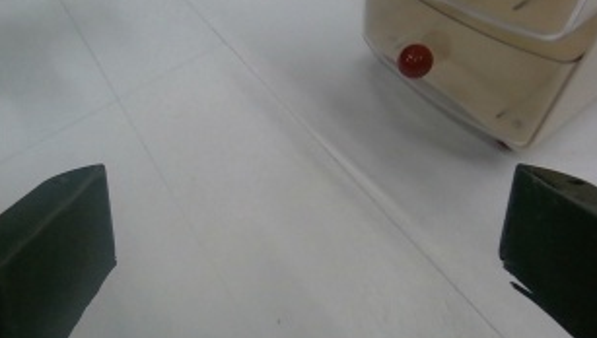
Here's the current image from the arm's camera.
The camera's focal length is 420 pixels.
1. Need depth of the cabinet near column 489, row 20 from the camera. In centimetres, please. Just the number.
15.7
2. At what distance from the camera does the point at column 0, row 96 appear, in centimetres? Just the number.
31.6
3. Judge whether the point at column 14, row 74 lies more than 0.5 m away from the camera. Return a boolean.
False
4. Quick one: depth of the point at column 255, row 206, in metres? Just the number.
0.243
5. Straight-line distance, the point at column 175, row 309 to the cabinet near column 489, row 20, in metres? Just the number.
0.192
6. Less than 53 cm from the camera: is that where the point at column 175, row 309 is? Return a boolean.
True
